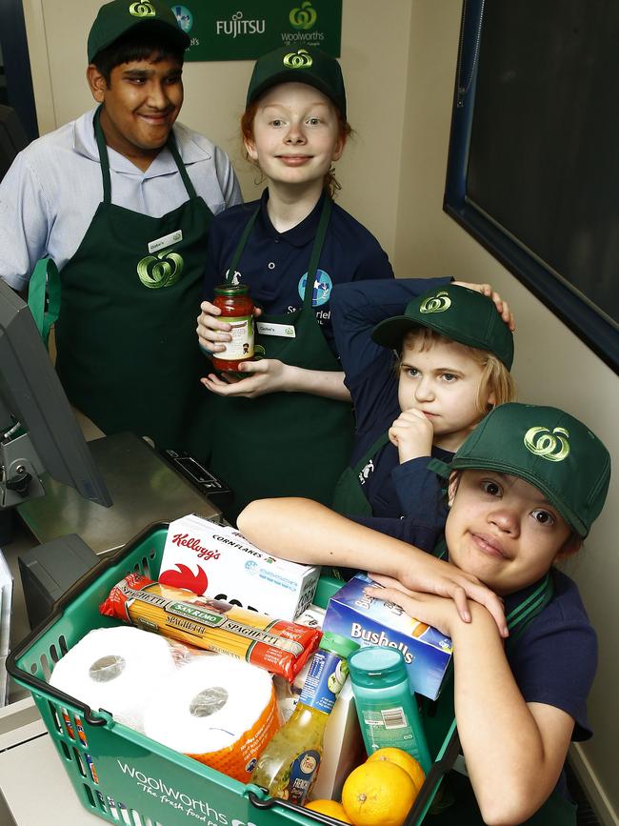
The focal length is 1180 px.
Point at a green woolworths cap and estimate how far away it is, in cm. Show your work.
Pixel: (543, 458)
Edge pixels: (478, 424), (608, 489)
Size in pixels = √((608 - 478)² + (489 - 424)²) = 145 px
Actual size ≈ 17.6 cm
Distance = focal length × actual size / size in pixels = 1180 × 17.6 / 145 = 143.2 cm
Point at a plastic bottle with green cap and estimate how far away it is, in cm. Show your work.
Pixel: (305, 726)
Edge pixels: (276, 796), (343, 636)
Size in pixels = √((343 - 276)² + (796 - 636)²) = 173 px
Actual size ≈ 18.6 cm
Distance = focal length × actual size / size in pixels = 1180 × 18.6 / 173 = 126.9 cm
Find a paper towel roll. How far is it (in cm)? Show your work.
Pixel: (215, 713)
Edge pixels: (148, 703), (278, 722)
Size in pixels = √((278 - 148)² + (722 - 703)²) = 131 px
Actual size ≈ 14.2 cm
Distance = focal length × actual size / size in pixels = 1180 × 14.2 / 131 = 127.9 cm
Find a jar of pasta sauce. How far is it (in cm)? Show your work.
Pixel: (239, 324)
Edge pixels: (234, 370), (235, 284)
Size in pixels = √((235 - 234)² + (370 - 284)²) = 86 px
Actual size ≈ 14.4 cm
Distance = focal length × actual size / size in pixels = 1180 × 14.4 / 86 = 197.6 cm
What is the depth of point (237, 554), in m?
1.482
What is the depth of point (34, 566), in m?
1.567
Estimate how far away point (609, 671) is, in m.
2.157
